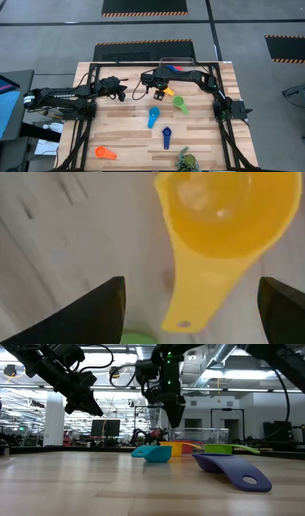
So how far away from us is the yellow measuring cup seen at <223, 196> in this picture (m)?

Its depth is about 0.184 m.

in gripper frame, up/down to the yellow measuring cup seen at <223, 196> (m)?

0.017 m up relative to the gripper axis.

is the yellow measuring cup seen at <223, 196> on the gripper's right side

Yes.

